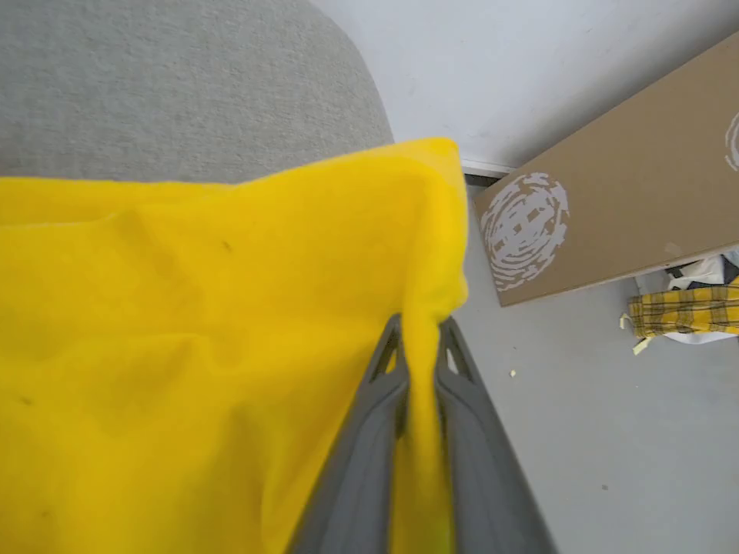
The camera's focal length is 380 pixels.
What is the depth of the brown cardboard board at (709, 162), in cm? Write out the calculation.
True size ≈ 24.5 cm
Edge pixels: (683, 65), (733, 247)
Size in pixels = √((733 − 683)² + (247 − 65)²) = 189 px
Depth = focal length × true size / size in pixels = 380 × 24.5 / 189 = 49.3 cm
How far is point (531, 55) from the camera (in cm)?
48.0
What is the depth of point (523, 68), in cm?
50.0
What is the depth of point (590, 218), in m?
0.604
